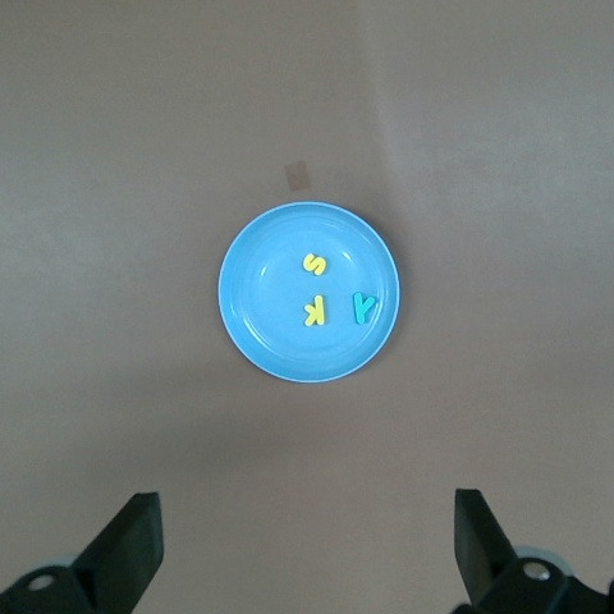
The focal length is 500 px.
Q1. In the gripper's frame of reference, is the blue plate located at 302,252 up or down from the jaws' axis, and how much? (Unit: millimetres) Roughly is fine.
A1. up: 94

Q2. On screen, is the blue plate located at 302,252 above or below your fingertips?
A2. above

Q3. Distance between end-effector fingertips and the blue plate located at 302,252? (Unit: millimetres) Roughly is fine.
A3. 412

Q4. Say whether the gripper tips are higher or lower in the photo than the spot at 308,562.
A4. higher

